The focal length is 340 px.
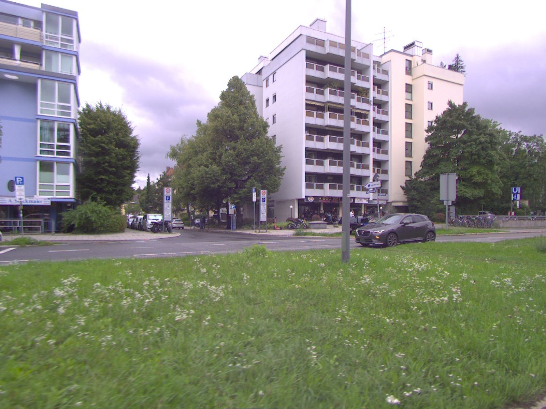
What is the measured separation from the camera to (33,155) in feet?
73.0

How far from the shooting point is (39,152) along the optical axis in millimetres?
22527

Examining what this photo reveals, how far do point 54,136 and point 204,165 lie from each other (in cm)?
1721

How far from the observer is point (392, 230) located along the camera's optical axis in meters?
15.4

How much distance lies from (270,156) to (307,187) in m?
6.72

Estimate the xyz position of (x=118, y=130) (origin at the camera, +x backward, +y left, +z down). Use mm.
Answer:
(-25820, 12152, -5608)

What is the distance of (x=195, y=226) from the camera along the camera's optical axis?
156 ft

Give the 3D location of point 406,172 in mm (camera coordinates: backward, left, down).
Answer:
(-53157, -20643, -4750)

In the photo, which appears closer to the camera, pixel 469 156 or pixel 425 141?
pixel 469 156

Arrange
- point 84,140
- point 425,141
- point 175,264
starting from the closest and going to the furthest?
point 175,264, point 84,140, point 425,141

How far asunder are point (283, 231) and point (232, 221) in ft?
28.6

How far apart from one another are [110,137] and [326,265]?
23.2 meters

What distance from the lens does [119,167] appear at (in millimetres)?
26478

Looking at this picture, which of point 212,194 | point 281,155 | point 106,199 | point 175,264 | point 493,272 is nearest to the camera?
point 493,272

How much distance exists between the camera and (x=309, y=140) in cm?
4088

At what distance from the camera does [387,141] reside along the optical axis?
50914 mm

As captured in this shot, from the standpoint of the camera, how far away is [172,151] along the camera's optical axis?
6286 cm

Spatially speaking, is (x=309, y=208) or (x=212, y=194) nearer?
(x=212, y=194)

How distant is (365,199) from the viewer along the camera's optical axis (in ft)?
149

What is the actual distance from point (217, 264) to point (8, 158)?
23698 millimetres

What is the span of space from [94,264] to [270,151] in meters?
31.6

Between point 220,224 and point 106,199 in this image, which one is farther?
point 220,224

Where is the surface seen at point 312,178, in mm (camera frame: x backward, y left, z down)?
(-43561, -5015, -3274)
